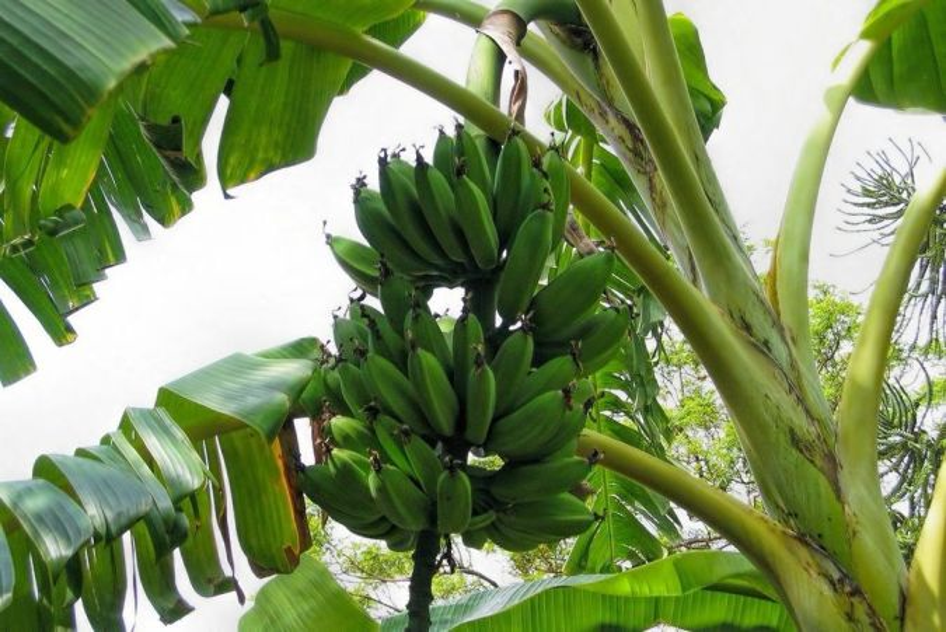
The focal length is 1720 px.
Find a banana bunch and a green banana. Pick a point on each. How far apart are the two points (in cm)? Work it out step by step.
Banana bunch: pixel (465, 360), depth ≈ 207.5 cm
Green banana: pixel (440, 210), depth ≈ 217.7 cm
Difference in the image plane ≈ 19.0 cm
Depth difference = 217.7 − 207.5 = 10.2 cm
Straight-line distance = √(difference in the image plane² + depth difference²) = √(19.0² + 10.2²) = 21.6 cm
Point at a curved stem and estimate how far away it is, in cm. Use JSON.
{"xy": [582, 189], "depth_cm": 243.6}
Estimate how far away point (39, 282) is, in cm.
281.7
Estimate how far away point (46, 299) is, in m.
2.832
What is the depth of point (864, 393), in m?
2.552
